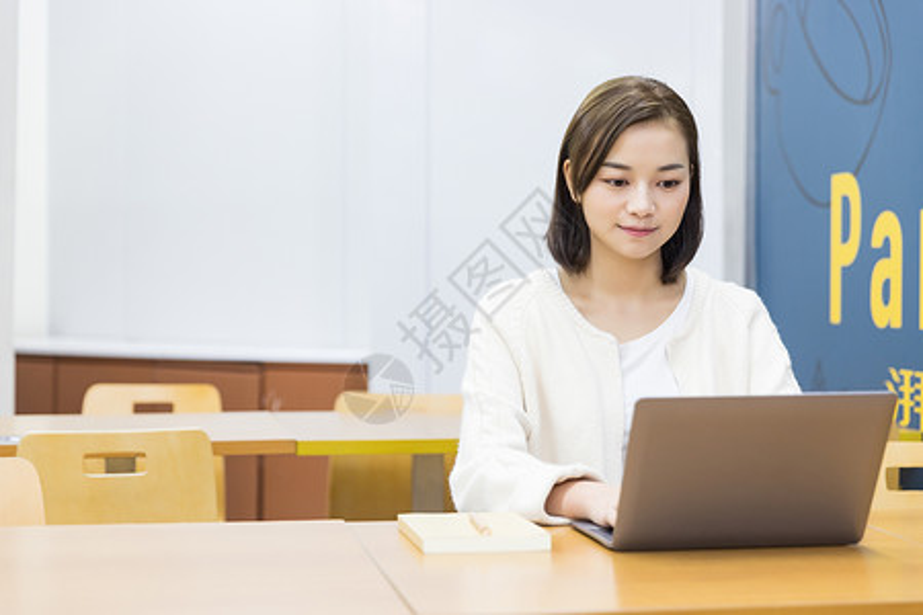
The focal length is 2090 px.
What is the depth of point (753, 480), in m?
2.366
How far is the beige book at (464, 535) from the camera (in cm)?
244.0
